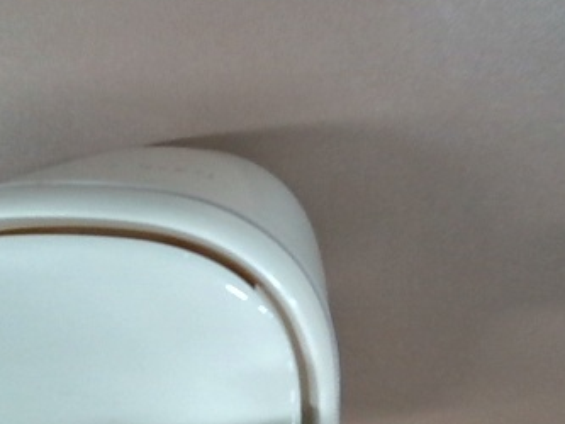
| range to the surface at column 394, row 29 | 275 millimeters |
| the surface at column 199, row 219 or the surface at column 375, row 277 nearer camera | The surface at column 199, row 219 |
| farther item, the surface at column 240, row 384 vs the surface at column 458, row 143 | The surface at column 458, row 143 |
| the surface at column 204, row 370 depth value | 162 millimeters |
